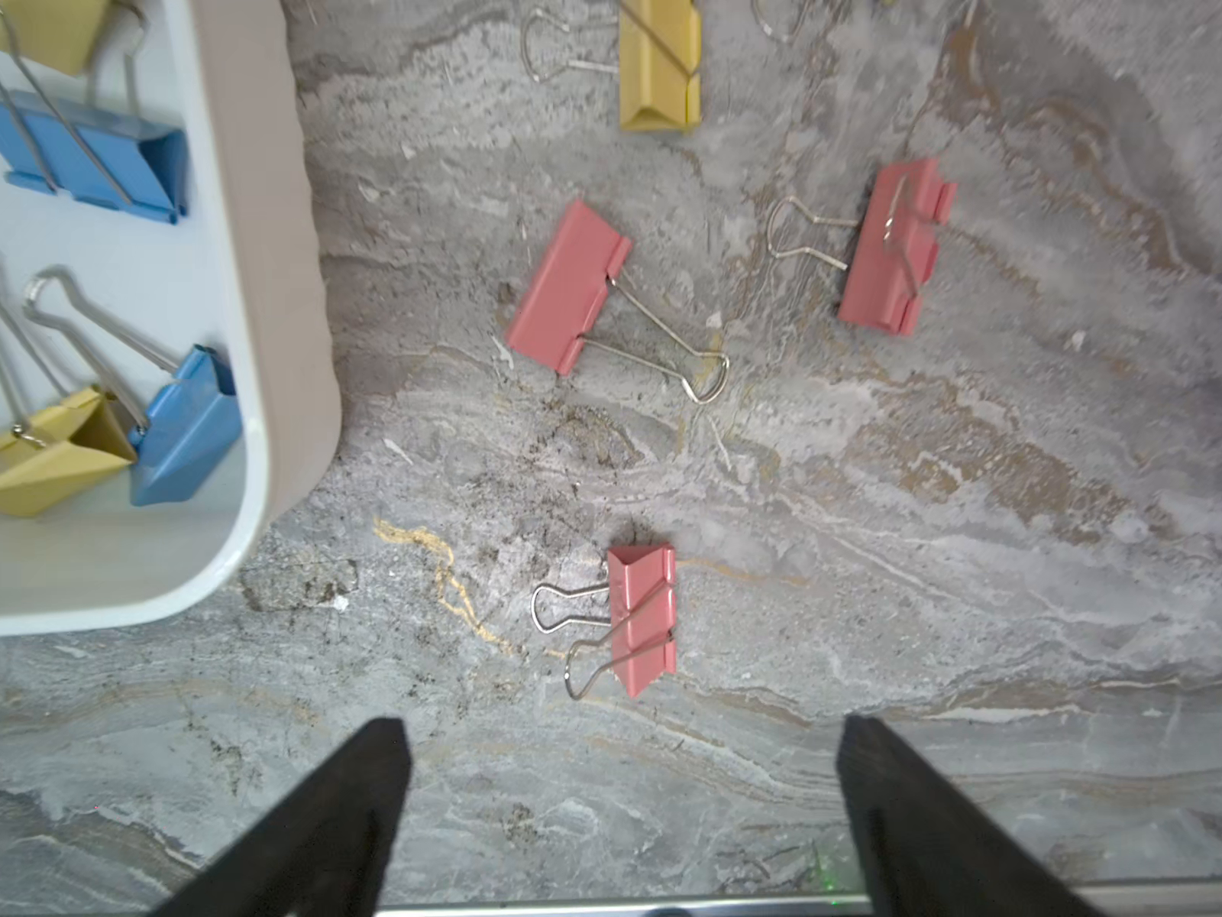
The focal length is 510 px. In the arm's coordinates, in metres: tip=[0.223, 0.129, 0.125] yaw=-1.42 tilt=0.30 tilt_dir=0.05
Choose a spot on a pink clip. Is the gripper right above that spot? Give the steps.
Pink clip: pixel (641, 619)
Where the gripper would land: (622, 537)
Gap right in the picture: about 0.007 m
Gap up in the picture: about -0.027 m
Picture right, in the arm's axes = (cos(yaw), sin(yaw)) = (cos(-1.42), sin(-1.42)) = (0.150, -0.989)
Picture up, in the arm's axes = (-sin(yaw), cos(yaw)) = (0.989, 0.150)
Move = gap right * picture right + gap up * picture up = 0.007 * (0.150, -0.989) + (-0.027) * (0.989, 0.150) = (-0.026, -0.011) m
Goal = tip + move = (0.223, 0.129) + (-0.026, -0.011) = (0.197, 0.118) m
Distance to move = sqrt((-0.026)^2 + (-0.011)^2) = 0.028 m
Lined up (within 0.02 m)? 0.028 >= 0.02, so no
